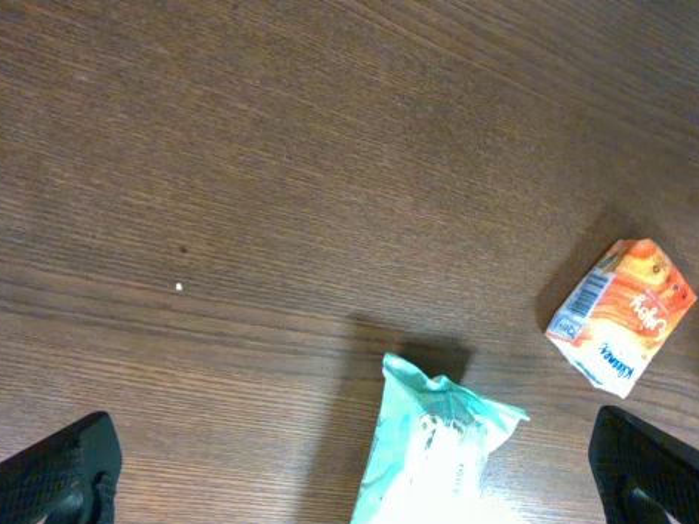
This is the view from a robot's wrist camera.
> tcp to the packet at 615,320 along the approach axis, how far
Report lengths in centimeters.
About 14.8 cm
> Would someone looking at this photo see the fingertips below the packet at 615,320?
Yes
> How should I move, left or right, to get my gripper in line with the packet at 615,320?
Right
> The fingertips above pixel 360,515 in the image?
Yes
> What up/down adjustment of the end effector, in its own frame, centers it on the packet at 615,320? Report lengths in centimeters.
Down: 6.6 cm
